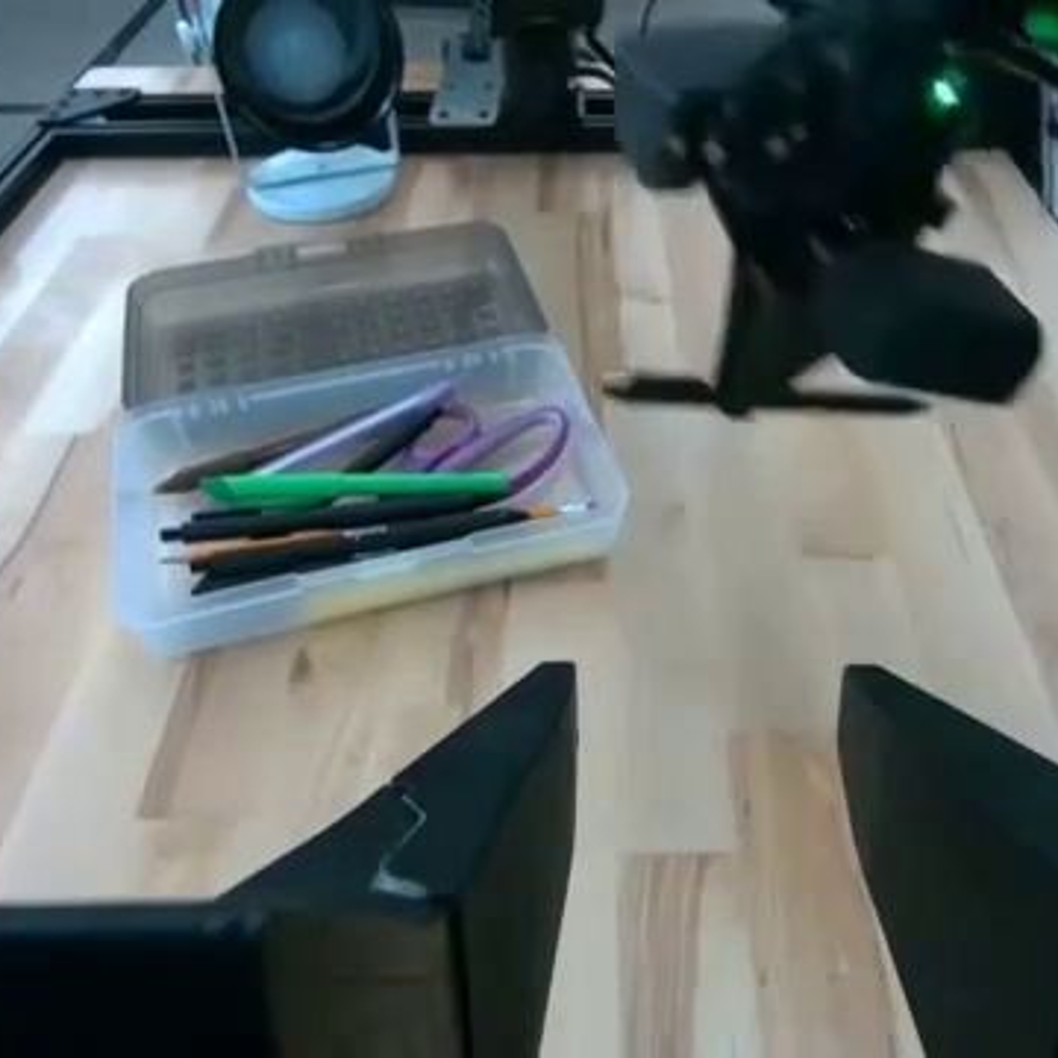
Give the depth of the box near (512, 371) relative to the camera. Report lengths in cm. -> roughly 47.1cm
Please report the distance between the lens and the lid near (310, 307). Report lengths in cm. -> roughly 51.9cm
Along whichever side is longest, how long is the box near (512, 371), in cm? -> roughly 21.0cm
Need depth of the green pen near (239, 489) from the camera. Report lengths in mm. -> roughly 395mm
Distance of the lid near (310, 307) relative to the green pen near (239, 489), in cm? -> roughly 16.4cm
